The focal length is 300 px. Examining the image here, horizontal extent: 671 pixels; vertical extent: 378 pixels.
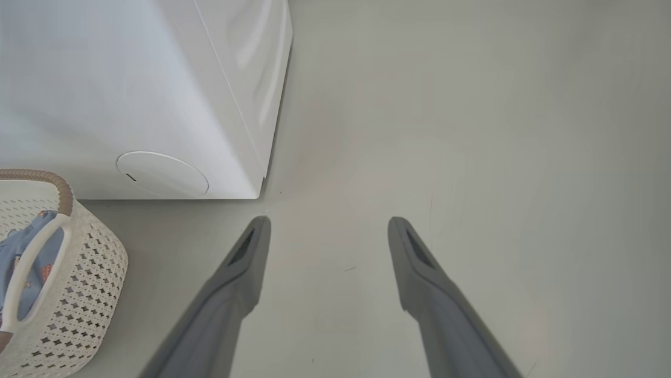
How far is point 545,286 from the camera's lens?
1.113ft

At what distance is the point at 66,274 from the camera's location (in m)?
0.274

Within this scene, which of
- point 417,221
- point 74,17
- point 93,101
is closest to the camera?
point 74,17

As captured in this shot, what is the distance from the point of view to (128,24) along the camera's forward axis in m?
0.186

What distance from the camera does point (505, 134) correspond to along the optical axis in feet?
1.484

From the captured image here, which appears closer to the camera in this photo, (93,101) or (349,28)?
(93,101)

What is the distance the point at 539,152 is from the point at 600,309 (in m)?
0.207

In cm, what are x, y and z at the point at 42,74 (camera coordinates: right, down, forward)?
(-24.2, -9.4, 22.2)

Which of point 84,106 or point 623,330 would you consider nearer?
point 84,106

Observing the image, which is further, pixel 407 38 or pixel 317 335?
pixel 407 38

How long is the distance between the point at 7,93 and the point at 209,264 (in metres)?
0.266

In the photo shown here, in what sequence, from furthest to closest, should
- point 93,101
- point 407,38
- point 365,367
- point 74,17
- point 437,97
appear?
1. point 407,38
2. point 437,97
3. point 365,367
4. point 93,101
5. point 74,17

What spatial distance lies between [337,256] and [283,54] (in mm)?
370

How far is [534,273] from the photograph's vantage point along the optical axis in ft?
1.142

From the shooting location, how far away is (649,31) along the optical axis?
21.87 inches

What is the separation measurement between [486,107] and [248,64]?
36.9 centimetres

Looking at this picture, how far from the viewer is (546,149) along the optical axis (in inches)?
17.09

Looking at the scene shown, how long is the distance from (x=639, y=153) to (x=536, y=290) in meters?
0.269

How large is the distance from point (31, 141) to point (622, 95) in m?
0.815

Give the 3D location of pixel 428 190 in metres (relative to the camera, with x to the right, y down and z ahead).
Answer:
(0.124, 0.001, 0.412)

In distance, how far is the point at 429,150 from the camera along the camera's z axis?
0.446m

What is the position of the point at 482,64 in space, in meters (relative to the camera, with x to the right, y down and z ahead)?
(0.262, -0.222, 0.538)

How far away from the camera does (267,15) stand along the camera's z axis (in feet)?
1.400
